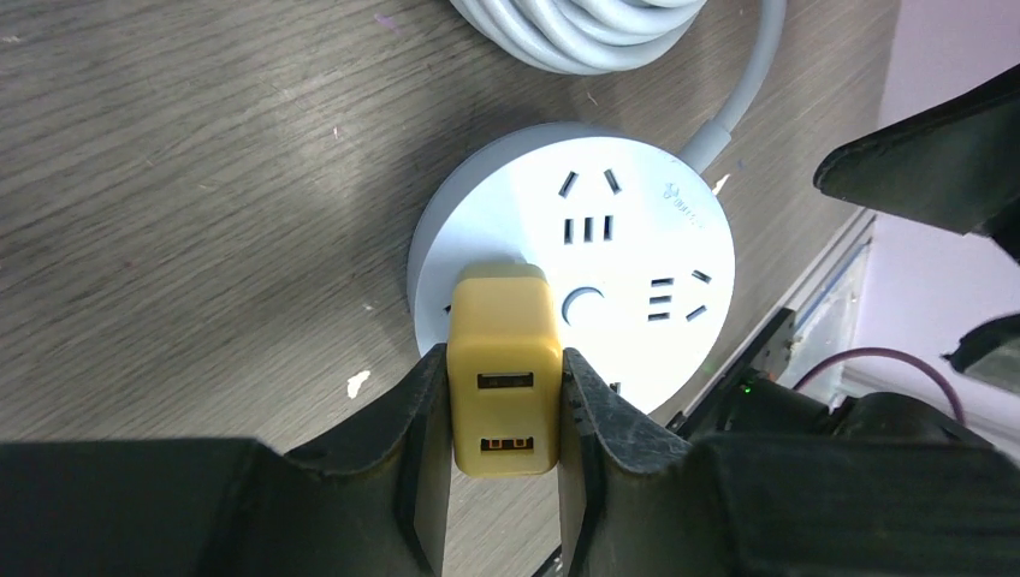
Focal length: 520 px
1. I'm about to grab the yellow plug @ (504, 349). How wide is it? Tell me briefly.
0.025 meters, roughly.
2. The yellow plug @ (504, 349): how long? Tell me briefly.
Approximately 0.054 meters.
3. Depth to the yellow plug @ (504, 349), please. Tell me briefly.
Around 0.113 meters.
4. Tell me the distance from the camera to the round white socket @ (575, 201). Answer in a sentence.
It's 0.147 meters away.
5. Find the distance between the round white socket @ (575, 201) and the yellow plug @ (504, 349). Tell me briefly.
Looks like 0.055 meters.
